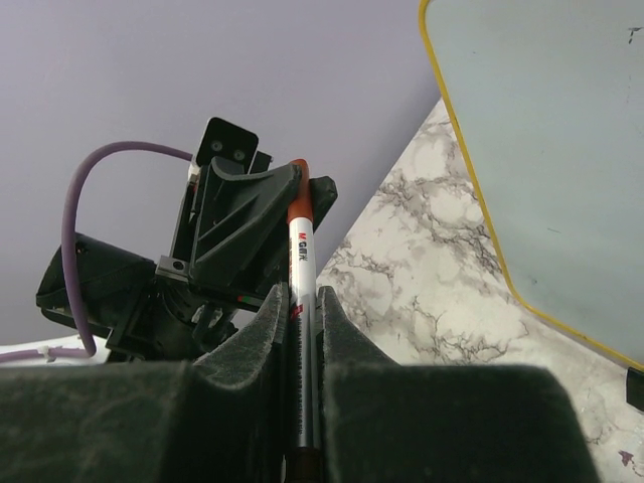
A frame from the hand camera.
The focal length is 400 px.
The spot at pixel (357, 127) is how far from the camera (millimetres)?
Answer: 729 millimeters
Give the depth of the spot at pixel (470, 169) relative to the camera. Answer in millimetres.
Answer: 315 millimeters
In this image, is the spot at pixel (188, 191) over 570 millimeters away from the camera?
Answer: no
Compute the depth of the spot at pixel (182, 379) in camera coordinates. Answer in millimetres.
Answer: 40 millimeters
How far is the spot at pixel (372, 284) away from the spot at pixel (259, 62) (millimetres)?
Answer: 401 millimeters
Compute the norm of the vector from the spot at pixel (182, 379) to the spot at pixel (470, 169). Answer in millimetres.
Answer: 314 millimeters
What's the range from the camera to the spot at pixel (355, 277) (millimetres)?
Answer: 637 millimeters
Give me the range from the camera to the spot at pixel (259, 62). Answer in millimetres.
Answer: 639 millimeters
